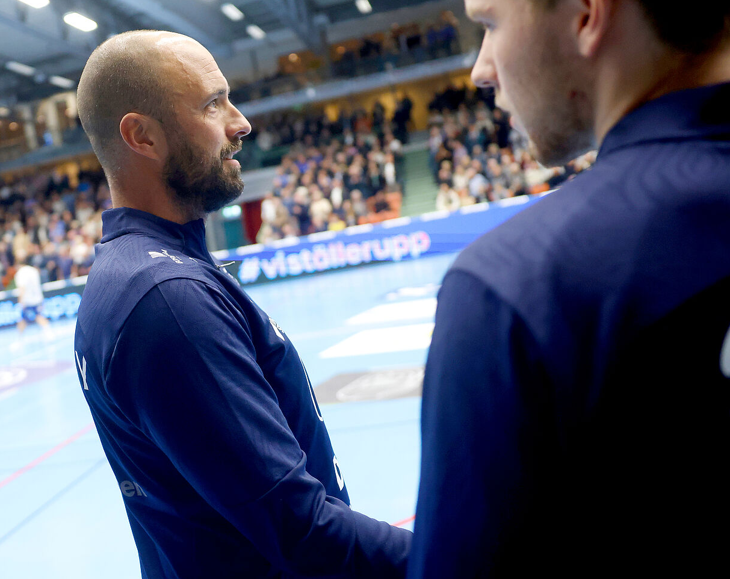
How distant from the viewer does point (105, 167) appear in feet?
5.50

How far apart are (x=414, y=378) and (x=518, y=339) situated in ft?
20.5

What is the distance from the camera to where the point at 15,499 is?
543cm

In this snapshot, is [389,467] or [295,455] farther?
[389,467]

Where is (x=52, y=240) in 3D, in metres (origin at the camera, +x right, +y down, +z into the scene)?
(-10.28, -1.60, 23.24)

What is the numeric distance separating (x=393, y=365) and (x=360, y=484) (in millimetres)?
2998

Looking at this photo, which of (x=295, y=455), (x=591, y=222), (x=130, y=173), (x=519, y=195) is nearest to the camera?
(x=591, y=222)

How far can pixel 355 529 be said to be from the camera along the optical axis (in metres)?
1.25

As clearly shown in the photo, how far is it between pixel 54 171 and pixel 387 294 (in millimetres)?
23340

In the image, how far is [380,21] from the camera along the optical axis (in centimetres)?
2842

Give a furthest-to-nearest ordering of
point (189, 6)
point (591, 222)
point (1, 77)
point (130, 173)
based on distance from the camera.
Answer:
point (1, 77) → point (189, 6) → point (130, 173) → point (591, 222)

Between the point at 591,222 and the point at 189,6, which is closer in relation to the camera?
the point at 591,222

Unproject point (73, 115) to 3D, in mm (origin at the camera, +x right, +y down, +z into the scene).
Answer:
(-11976, -7108, 29326)

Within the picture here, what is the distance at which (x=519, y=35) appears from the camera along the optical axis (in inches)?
30.3

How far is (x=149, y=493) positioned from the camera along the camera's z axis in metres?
1.40

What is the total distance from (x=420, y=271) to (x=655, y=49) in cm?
1404

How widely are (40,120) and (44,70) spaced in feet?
9.55

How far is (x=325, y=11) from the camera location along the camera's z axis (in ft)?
91.3

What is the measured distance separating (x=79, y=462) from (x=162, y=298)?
5.47 m

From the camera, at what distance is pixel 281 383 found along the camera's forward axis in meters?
1.48

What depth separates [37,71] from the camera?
27.0 meters

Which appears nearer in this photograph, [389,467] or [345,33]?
[389,467]

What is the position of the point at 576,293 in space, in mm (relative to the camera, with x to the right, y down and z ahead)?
(182, 4, 613)
